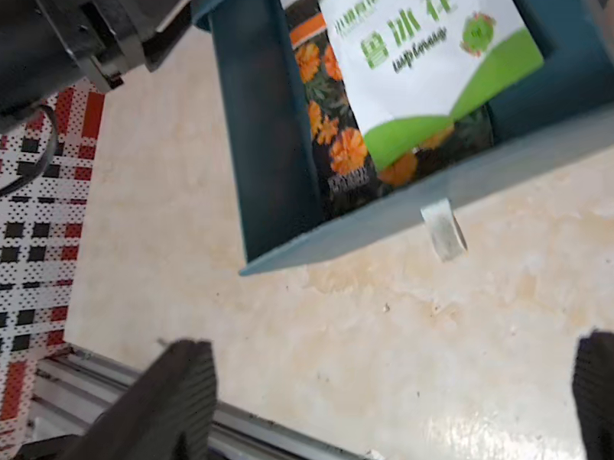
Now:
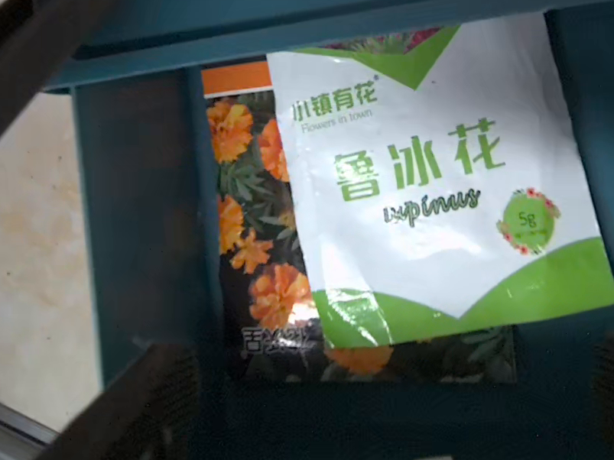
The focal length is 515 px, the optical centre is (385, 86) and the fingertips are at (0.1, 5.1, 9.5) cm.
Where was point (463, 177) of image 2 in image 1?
[434, 23]
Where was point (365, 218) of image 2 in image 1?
[384, 74]
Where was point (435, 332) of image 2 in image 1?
[438, 131]
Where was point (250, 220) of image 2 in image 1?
[324, 110]
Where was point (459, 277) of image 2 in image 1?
[444, 88]
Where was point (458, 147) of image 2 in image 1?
[427, 6]
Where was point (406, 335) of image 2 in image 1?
[422, 141]
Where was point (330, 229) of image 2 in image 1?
[366, 90]
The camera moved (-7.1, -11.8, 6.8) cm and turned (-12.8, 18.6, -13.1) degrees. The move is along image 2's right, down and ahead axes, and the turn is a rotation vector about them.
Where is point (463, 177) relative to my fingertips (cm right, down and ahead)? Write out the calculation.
Same point in image 1: (434, 23)
Lens distortion: small
Corrected for the turn = (434, 23) rotated by (12.8, -18.6, 13.1) degrees = (292, -107)
Parallax in y = -107 − 177 = -284 px
Pixels from centre = -107 − 86 = -193 px
Depth = (focal length × move down − pixels from centre × move ahead) ÷ parallax = (515 × (-11.8) − (-193) × 6.8) ÷ (-284) = (-6077 − (-1312.4)) ÷ (-284) = -4764.6 ÷ (-284) = 16.8 cm
Right of the camera ≈ 2.5 cm
Down from the camera ≈ 2.8 cm
From the fingertips = (right, down, depth) − fingertips = (2.5, 2.8, 16.8) − (0.1, 5.1, 9.5) = (2.4, -2.3, 7.3) cm
Is that point where the fingertips would close? no
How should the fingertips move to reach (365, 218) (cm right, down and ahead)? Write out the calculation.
Same point in image 1: (384, 74)
Lens distortion: small
Corrected for the turn = (384, 74) rotated by (12.8, -18.6, 13.1) degrees = (226, -68)
Parallax in y = -68 − 218 = -286 px
Pixels from centre = -68 − 86 = -154 px
Depth = (focal length × move down − pixels from centre × move ahead) ÷ parallax = (515 × (-11.8) − (-154) × 6.8) ÷ (-286) = (-6077 − (-1047.2)) ÷ (-286) = -5029.8 ÷ (-286) = 17.6 cm
Right of the camera ≈ -0.7 cm
Down from the camera ≈ 4.2 cm
From the fingertips = (right, down, depth) − fingertips = (-0.7, 4.2, 17.6) − (0.1, 5.1, 9.5) = (-0.8, -0.9, 8.1) cm
Is that point where the fingertips would close? no
